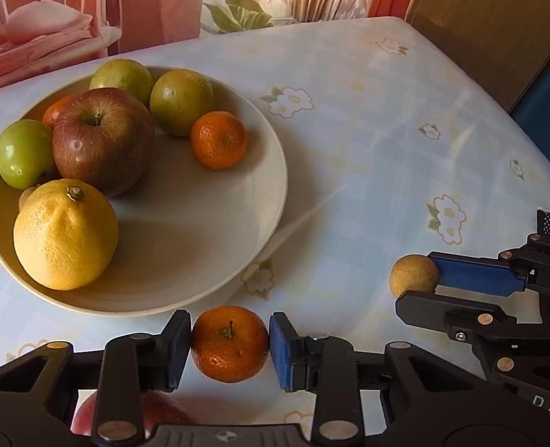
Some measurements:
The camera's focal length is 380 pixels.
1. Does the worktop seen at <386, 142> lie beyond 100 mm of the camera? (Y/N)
Y.
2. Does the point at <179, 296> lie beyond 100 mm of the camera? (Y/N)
Y.
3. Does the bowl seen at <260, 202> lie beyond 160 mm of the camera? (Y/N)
Y.
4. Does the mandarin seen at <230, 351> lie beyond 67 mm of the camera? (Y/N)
Y.
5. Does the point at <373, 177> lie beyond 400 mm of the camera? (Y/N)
N.
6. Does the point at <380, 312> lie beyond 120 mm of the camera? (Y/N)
Y.
